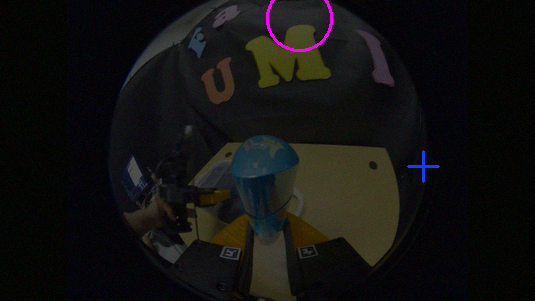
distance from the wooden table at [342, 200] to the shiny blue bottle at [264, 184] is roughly 44.5 centimetres
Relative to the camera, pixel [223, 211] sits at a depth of 46.0 centimetres.
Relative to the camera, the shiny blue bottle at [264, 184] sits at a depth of 6.5 centimetres.
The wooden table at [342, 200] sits 37.8 centimetres from the camera.
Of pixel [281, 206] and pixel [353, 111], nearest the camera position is pixel [281, 206].
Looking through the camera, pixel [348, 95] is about 44.8 centimetres away.
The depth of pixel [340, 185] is 43.7 centimetres.
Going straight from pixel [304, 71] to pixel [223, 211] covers 78.1 centimetres.
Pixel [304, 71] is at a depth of 47.0 centimetres.
